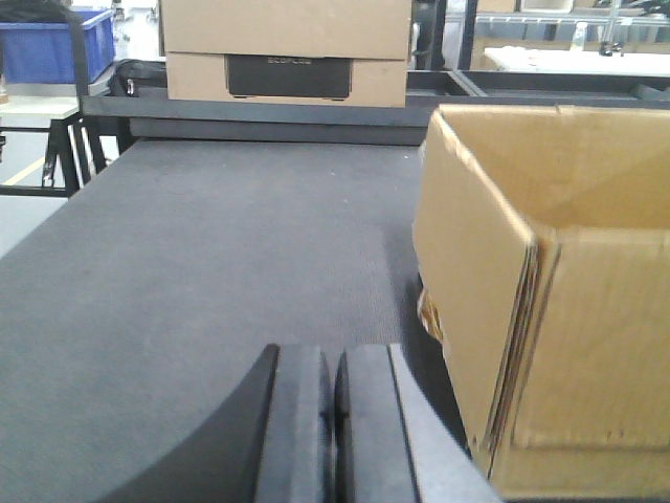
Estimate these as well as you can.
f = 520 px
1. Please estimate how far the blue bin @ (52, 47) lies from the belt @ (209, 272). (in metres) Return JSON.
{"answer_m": 1.280}
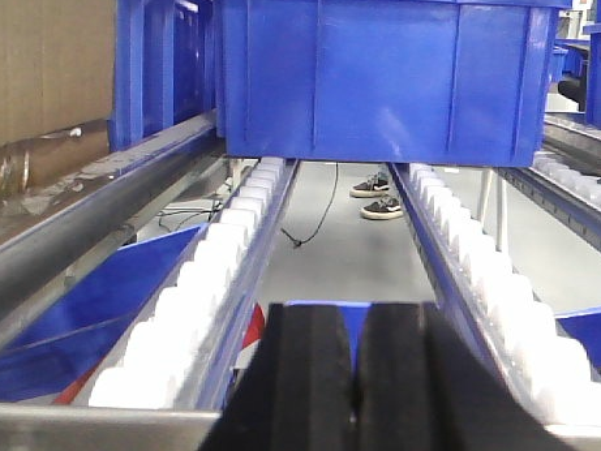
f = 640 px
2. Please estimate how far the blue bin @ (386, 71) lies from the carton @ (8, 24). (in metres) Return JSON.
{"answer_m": 0.360}
